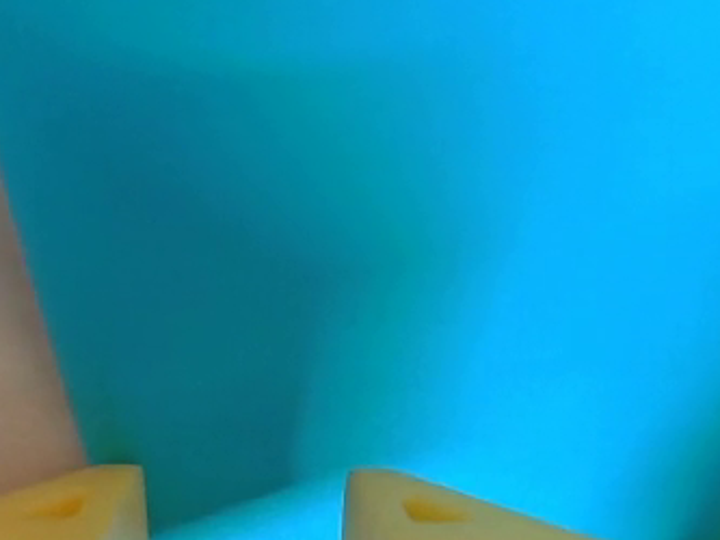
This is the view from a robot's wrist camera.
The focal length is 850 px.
the surface at 301,152–the surface at 455,292 distance (inches) = 1
larger camera distance the surface at 228,5 or the surface at 632,87 = surface at 632,87
distance between the surface at 669,353 and the surface at 228,5 (inches) = 3
the surface at 282,33 distance from lens (inches) = 3
the surface at 669,353 observed depth (inches) = 5
the surface at 455,292 depth value (inches) = 4
d(the surface at 366,290, the surface at 632,87) (inches) = 2
the surface at 366,290 depth estimate (inches) = 4
